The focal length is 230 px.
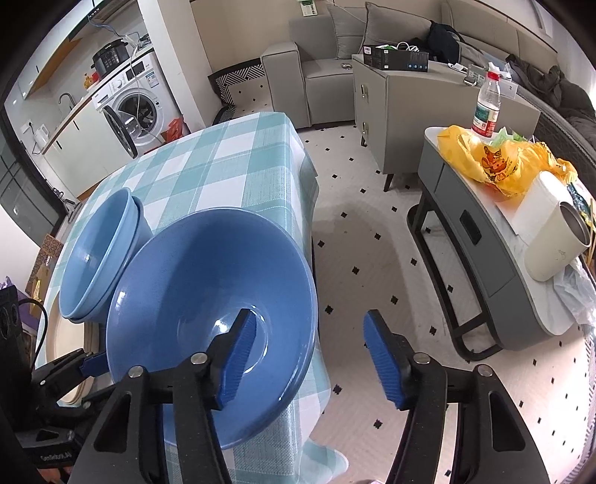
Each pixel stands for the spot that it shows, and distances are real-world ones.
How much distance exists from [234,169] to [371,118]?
2.077 feet

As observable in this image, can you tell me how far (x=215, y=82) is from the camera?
131.3cm

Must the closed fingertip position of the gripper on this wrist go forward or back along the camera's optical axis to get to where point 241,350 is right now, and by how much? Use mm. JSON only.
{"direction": "back", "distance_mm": 39}

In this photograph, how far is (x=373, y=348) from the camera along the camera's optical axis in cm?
9.8

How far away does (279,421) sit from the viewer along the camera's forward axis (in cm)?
15.2

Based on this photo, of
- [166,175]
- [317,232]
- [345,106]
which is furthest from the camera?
[345,106]

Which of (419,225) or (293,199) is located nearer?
(293,199)

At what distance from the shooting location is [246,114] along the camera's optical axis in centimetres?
150.6

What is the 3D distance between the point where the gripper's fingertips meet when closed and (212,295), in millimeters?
109

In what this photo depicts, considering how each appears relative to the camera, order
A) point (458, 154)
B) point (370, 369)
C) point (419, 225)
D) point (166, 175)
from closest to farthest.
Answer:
point (458, 154) → point (166, 175) → point (370, 369) → point (419, 225)

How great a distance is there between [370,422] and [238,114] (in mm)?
2084

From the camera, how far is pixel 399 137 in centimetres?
60.3

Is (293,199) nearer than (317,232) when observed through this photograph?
Yes

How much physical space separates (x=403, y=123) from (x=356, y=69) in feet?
1.22

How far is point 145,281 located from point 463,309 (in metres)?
0.75

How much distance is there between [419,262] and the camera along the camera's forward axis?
2.228ft

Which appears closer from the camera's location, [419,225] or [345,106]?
[419,225]

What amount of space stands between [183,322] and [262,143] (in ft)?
1.06

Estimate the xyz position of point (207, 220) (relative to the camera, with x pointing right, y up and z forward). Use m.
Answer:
(-0.081, 0.030, 0.168)

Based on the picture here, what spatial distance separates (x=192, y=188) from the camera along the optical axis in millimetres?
332

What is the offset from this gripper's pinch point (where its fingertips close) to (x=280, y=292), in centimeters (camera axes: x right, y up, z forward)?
(-2.0, 1.2, 2.6)

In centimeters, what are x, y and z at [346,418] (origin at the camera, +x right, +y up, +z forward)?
(10.1, -42.0, 48.5)

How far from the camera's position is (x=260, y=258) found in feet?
0.54

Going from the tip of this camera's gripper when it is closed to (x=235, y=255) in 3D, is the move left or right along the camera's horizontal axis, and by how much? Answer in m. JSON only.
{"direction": "left", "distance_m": 0.059}

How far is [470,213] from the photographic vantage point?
15.35 inches

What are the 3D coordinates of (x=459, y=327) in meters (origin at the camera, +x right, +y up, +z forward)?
(0.407, -0.188, 0.495)

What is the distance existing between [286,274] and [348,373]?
1.693 ft
